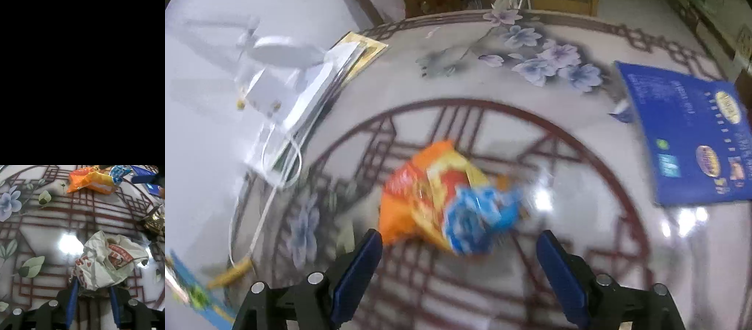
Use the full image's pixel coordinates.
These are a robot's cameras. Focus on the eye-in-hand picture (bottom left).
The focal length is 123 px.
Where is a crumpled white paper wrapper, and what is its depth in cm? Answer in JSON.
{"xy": [107, 261], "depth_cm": 9.8}
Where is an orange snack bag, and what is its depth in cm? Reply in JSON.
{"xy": [93, 180], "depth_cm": 22.7}
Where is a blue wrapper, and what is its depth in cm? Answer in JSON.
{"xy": [118, 173], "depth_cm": 21.3}
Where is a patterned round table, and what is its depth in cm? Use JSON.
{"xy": [1, 235], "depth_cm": 15.6}
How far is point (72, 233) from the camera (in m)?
0.194
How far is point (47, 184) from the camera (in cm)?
23.0
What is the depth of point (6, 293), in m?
0.126
